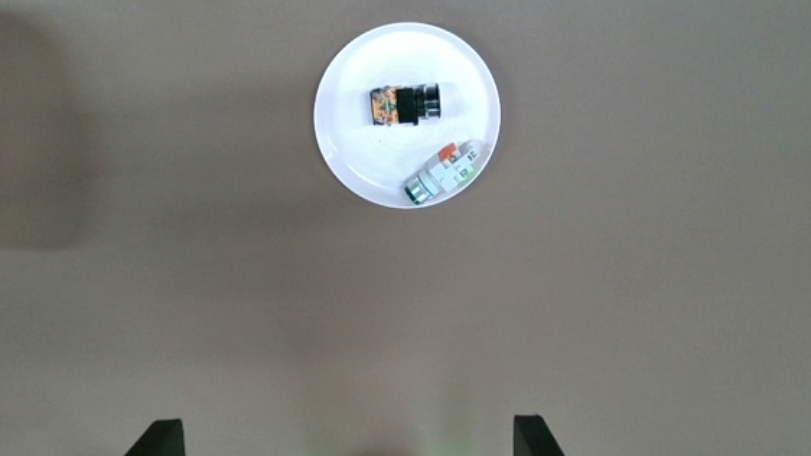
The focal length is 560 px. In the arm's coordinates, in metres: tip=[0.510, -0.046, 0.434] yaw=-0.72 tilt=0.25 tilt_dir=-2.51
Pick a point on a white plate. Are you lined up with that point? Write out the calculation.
White plate: pixel (371, 158)
Where the gripper would land: (393, 133)
Offset right in the image ≈ -0.023 m
Offset up in the image ≈ -0.025 m
Image right, in the arm's axes = (cos(yaw), sin(yaw)) = (cos(-0.72), sin(-0.72)) = (0.752, -0.659)
Image up, in the arm's axes = (-sin(yaw), cos(yaw)) = (0.659, 0.752)
Move = offset right · image right + offset up · image up = -0.023 · (0.752, -0.659) + (-0.025) · (0.659, 0.752) = (-0.034, -0.004) m
New position = tip + move = (0.510, -0.046) + (-0.034, -0.004) = (0.476, -0.050) m
Length of the move = √((-0.034)² + (-0.004)²) = 0.034 m
Lined up (within 0.02 m)? 0.034 ≥ 0.02, so no
